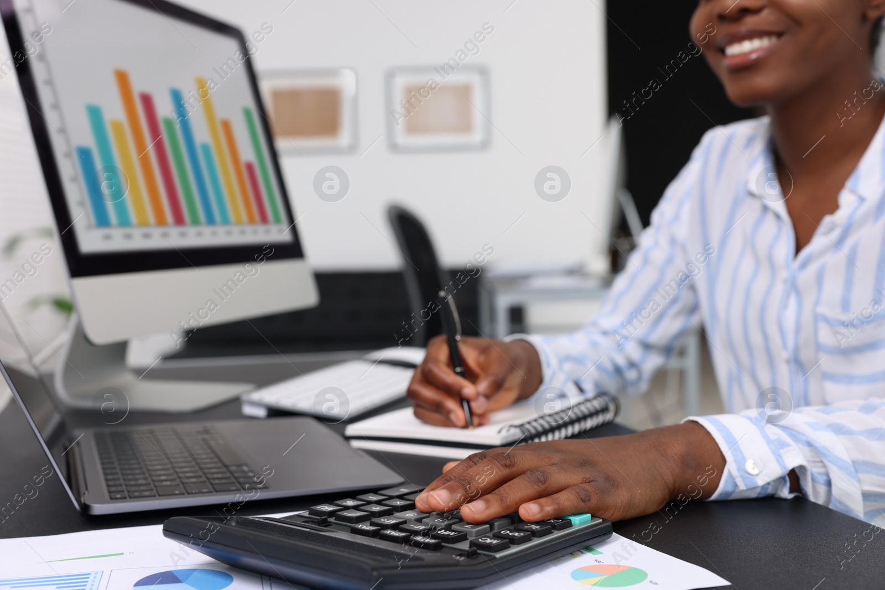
> the depth at the white keyboard @ <333, 390>?
1.037 m
> Pick the nearer of the spiral notebook @ <485, 436> and the monitor stand @ <124, 385>.
The spiral notebook
> The black pen @ <452, 342> is how far from the camera?
0.931 m
> Where along the depth axis is the laptop keyboard @ <171, 463>, counting from the camera?
0.787 m
